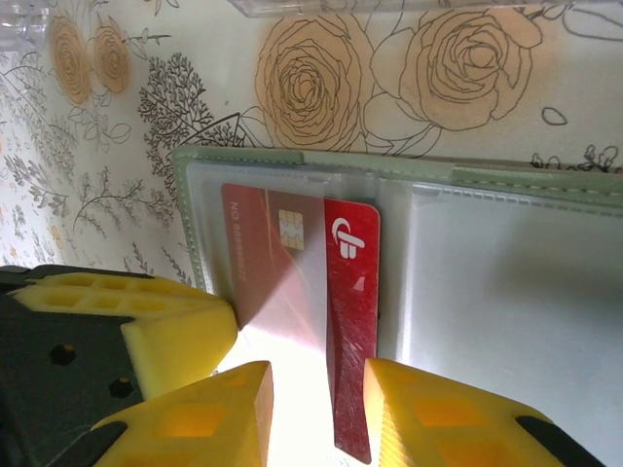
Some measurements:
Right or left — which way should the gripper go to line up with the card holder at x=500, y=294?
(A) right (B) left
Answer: (A) right
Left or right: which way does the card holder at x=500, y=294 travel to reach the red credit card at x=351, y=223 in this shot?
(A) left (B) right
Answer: (A) left
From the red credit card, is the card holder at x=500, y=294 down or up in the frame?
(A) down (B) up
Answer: (A) down
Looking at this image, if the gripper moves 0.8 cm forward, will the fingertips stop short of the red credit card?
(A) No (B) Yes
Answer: (B) Yes
